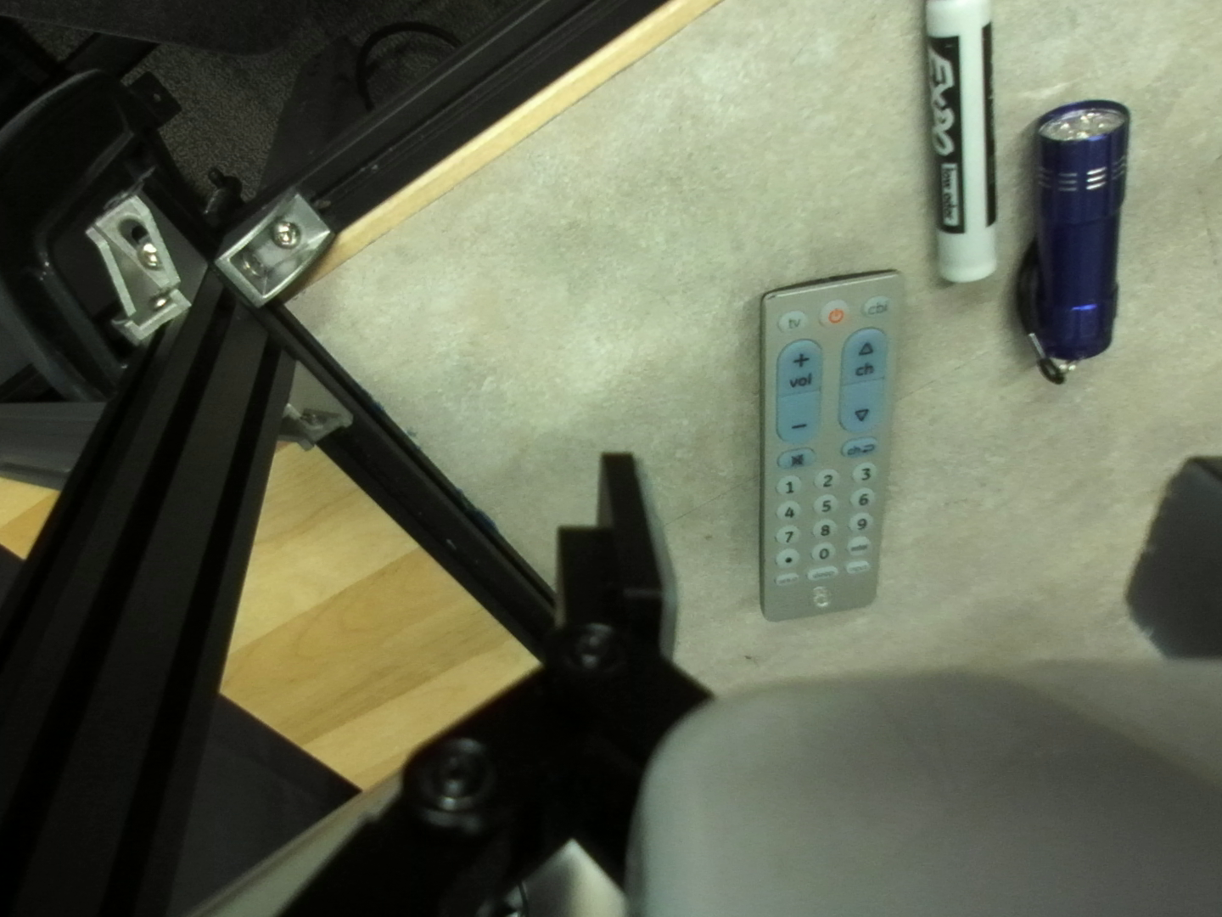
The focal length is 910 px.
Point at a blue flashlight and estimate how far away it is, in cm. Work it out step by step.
Location: (1067, 275)
Opposite edges: (1060, 382), (1082, 101)
Size in the image = √((1082 - 1060)² + (382 - 101)²) = 282 px
Real size ≈ 9.8 cm
Depth = focal length · real size / size in the image = 910 · 9.8 / 282 = 31.6 cm
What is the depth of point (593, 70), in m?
0.271
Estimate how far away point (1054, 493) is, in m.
0.395
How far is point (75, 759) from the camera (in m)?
0.151
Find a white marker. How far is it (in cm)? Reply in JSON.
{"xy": [965, 71], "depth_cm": 26.5}
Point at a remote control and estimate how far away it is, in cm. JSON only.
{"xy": [829, 317], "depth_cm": 30.8}
